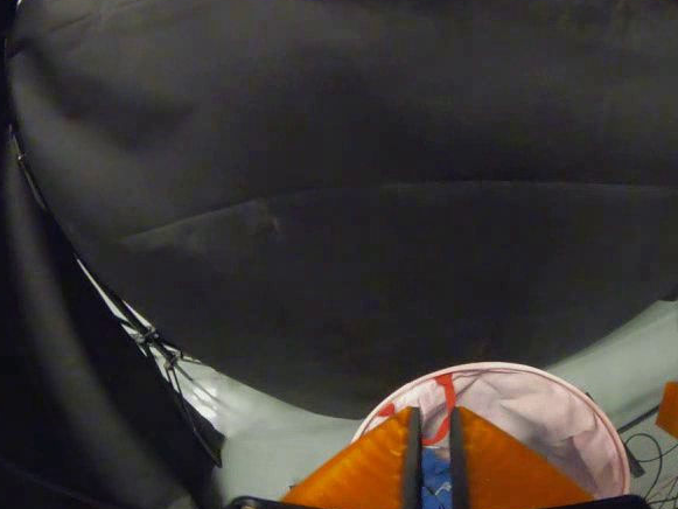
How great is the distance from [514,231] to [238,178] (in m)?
0.381

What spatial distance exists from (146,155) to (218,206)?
13.0 centimetres

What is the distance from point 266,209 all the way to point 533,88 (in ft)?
1.208

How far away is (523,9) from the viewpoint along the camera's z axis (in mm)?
274

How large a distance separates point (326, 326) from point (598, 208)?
1.602 feet

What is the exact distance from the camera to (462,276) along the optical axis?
54.5 centimetres

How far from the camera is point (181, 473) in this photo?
0.730m

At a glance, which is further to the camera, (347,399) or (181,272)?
(347,399)

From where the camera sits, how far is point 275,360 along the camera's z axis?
71.6 centimetres

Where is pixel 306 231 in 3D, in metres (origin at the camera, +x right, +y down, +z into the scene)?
(-0.045, -0.035, 0.507)

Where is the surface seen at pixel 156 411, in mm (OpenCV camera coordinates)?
(-430, 376, 694)

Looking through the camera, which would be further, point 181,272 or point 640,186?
point 181,272

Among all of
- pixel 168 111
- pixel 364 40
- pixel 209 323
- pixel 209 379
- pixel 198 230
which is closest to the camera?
pixel 364 40

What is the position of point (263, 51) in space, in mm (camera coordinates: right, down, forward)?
(-98, -244, 347)

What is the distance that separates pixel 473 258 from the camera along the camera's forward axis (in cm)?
52.0

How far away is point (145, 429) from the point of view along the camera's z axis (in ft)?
2.102

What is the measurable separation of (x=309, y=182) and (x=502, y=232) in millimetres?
274

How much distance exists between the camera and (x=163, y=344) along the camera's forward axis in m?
0.751

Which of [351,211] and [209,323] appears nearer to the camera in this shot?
[351,211]

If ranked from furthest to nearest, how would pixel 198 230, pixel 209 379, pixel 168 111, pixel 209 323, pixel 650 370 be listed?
pixel 209 379, pixel 650 370, pixel 209 323, pixel 198 230, pixel 168 111

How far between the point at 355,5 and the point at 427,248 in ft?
1.211

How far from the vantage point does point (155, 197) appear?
1.534ft

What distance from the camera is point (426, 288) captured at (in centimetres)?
56.5
